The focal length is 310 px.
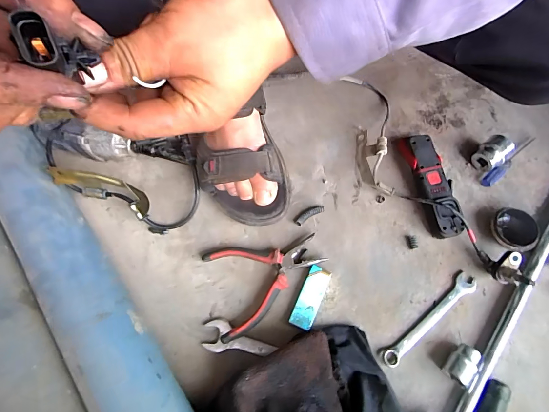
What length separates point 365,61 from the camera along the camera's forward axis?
214 mm

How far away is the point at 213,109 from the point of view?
0.641 ft

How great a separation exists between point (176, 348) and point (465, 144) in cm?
48.4

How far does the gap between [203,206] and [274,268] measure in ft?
0.43

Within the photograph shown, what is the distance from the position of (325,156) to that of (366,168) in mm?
66

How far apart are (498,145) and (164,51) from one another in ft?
1.41

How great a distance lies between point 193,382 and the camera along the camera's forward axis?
1.183ft

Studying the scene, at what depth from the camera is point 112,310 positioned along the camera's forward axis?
34.0cm

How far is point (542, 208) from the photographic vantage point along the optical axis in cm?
40.1

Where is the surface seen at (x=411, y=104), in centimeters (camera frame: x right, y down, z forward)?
(22.2, -16.4, 48.6)

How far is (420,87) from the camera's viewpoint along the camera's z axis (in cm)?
49.3

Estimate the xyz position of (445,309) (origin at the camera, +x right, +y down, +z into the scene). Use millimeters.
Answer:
(211, 128, 364)

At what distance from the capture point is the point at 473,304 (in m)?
0.37

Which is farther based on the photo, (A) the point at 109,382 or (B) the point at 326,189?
(B) the point at 326,189

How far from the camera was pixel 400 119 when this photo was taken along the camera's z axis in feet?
1.54

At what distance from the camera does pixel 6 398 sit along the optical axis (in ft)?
1.00

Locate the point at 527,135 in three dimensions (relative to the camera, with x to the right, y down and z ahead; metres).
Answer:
(0.387, -0.107, 0.439)

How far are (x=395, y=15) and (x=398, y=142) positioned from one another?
0.29m

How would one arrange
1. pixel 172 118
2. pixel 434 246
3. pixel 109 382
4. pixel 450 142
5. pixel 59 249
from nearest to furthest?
pixel 172 118
pixel 109 382
pixel 59 249
pixel 434 246
pixel 450 142

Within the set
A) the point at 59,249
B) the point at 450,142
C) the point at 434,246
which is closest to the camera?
the point at 59,249

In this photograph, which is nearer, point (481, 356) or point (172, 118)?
point (172, 118)

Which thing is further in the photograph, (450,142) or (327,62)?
(450,142)
